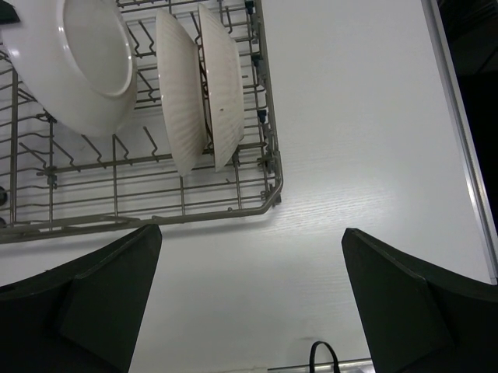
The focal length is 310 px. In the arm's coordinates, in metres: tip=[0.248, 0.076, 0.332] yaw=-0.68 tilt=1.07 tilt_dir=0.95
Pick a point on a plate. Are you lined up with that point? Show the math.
Plate: at (180, 88)
Spot straight below the gripper: (274, 248)
Gap right in the picture ≈ -0.085 m
Gap up in the picture ≈ 0.159 m
Picture right, in the arm's axes = (cos(yaw), sin(yaw)) = (cos(-0.68), sin(-0.68)) = (0.778, -0.629)
Picture up, in the arm's axes = (-sin(yaw), cos(yaw)) = (0.629, 0.778)
Move = gap right * picture right + gap up * picture up = -0.085 * (0.778, -0.629) + 0.159 * (0.629, 0.778) = (0.034, 0.177) m
Goal = tip + move = (0.248, 0.076) + (0.034, 0.177) = (0.282, 0.253) m
Distance to move = sqrt(0.034^2 + 0.177^2) = 0.180 m
Lined up (within 0.02 m)? 0.180 >= 0.02, so no
